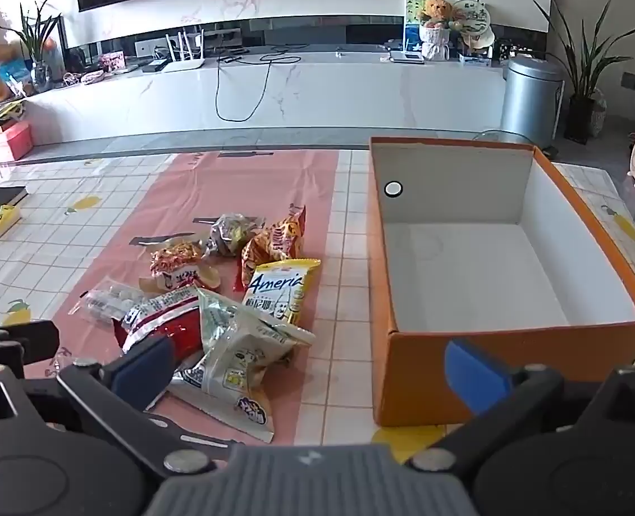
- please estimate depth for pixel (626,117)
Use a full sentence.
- Pixel (626,117) appears at a camera distance of 1875 mm.
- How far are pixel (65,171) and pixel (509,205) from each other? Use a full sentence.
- The actual distance between pixel (65,171) and pixel (509,205) is close to 785 mm.
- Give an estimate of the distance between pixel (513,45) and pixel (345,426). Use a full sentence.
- The segment joining pixel (513,45) and pixel (345,426) has a length of 2054 mm.
